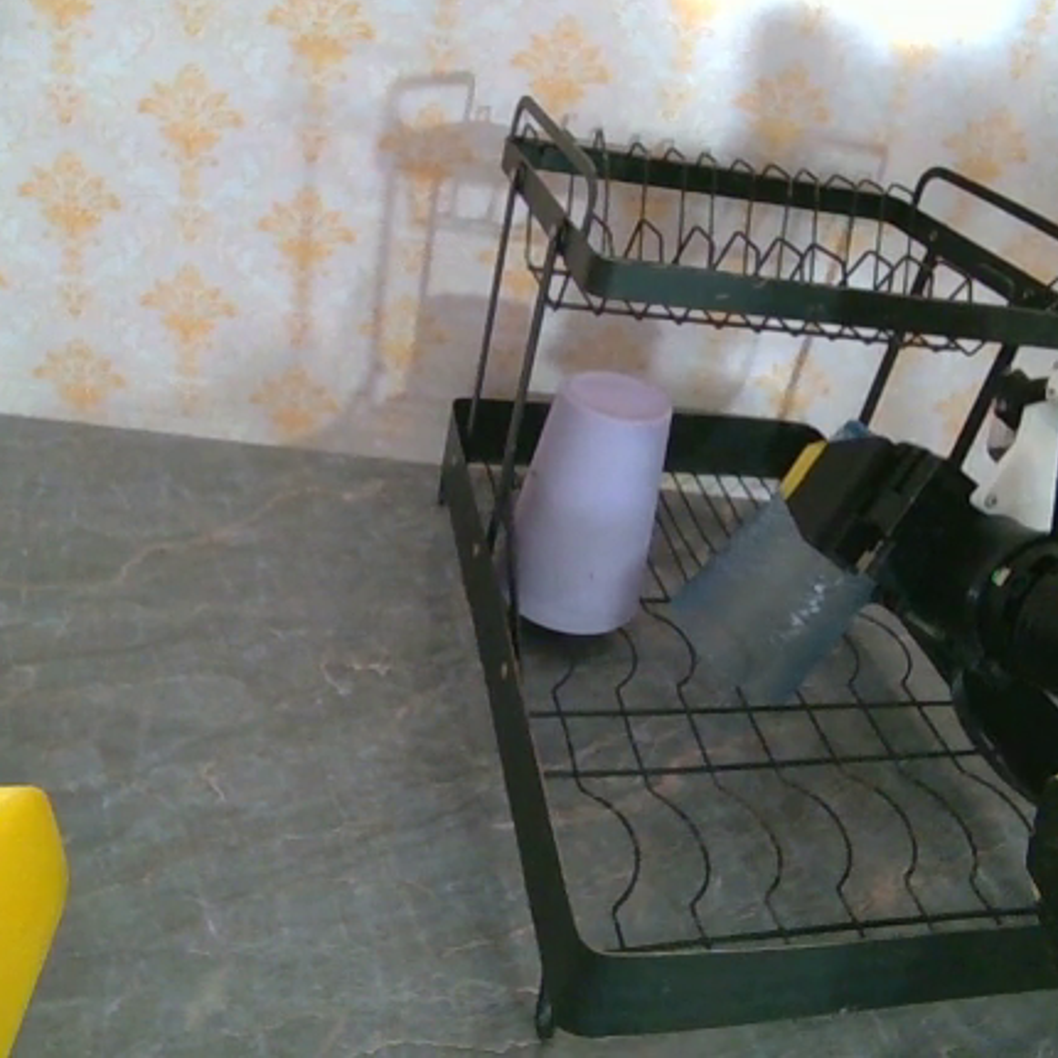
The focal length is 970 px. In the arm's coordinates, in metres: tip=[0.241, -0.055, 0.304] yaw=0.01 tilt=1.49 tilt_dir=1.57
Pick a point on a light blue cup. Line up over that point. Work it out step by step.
Light blue cup: pixel (773, 591)
Where the gripper would land: below the image
Gap right in the image ≈ 0.132 m
Gap up in the image ≈ 0.284 m
Image right, in the arm's axes = (cos(yaw), sin(yaw)) = (cos(0.01), sin(0.01)) = (1.000, 0.010)
Image up, in the arm's axes = (-sin(yaw), cos(yaw)) = (-0.010, 1.000)
Move = gap right × image right + gap up × image up = 0.132 × (1.000, 0.010) + 0.284 × (-0.010, 1.000) = (0.129, 0.285) m
New position = tip + move = (0.241, -0.055) + (0.129, 0.285) = (0.370, 0.230) m
Distance to move = √(0.129² + 0.285²) = 0.313 m
Lined up to begin with (within 0.02 m)? 0.313 ≥ 0.02, so no
